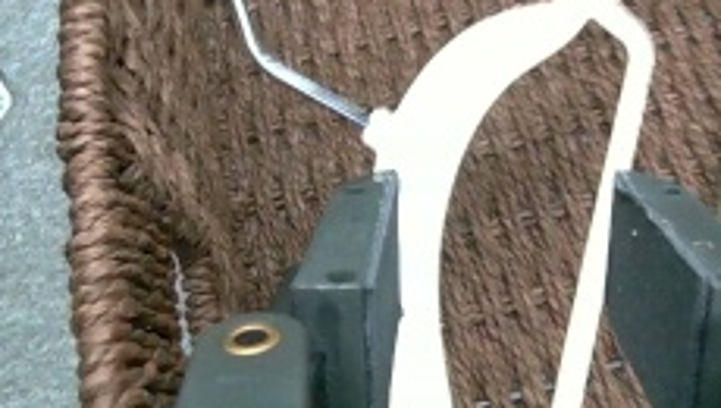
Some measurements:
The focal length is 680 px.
> What's the depth of the spot at (487,403) in this frame in cm? A rough figure will do.
Roughly 21 cm from the viewpoint.
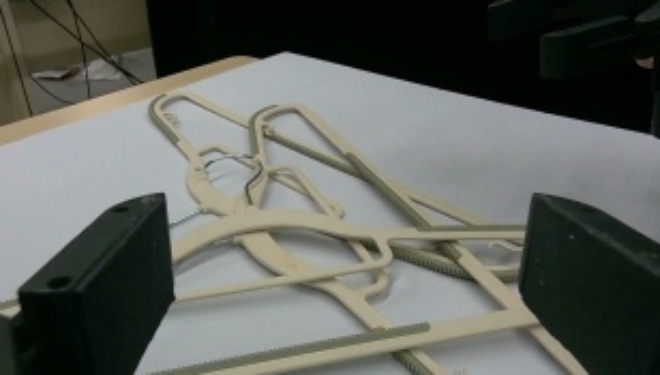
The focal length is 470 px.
> What's the depth of the spot at (313,213) in this frame in cm? A rough figure will do.
Roughly 35 cm from the viewpoint.
